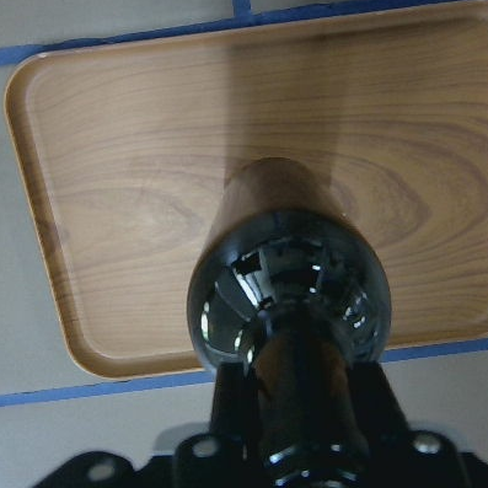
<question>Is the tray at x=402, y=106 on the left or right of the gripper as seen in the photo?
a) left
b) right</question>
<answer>b</answer>
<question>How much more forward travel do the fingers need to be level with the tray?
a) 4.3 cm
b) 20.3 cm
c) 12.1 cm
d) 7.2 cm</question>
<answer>b</answer>
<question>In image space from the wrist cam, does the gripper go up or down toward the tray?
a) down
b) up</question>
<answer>b</answer>
